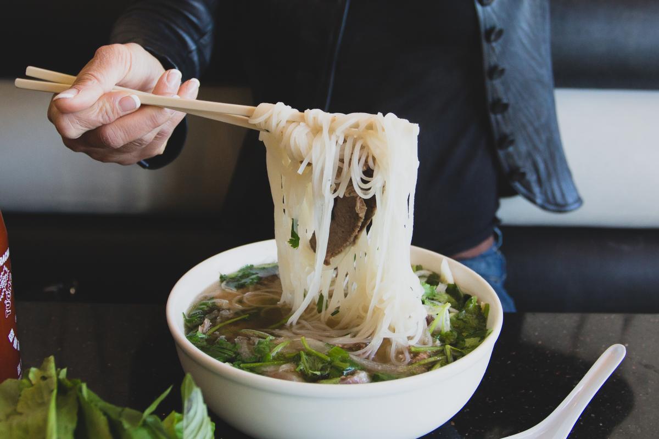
Tell me how long the rice noodle is, end to end. (in millimeters) -> 162 millimeters.
What width must the gripper clear to close on the rice noodle in millimeters? -> 91 millimeters.
Distance from camera: which is greater, the bowl rim or the pair of chopsticks? -> The pair of chopsticks.
Along the viewing direction, how far away is the rice noodle in millimeters? -> 603 millimeters.
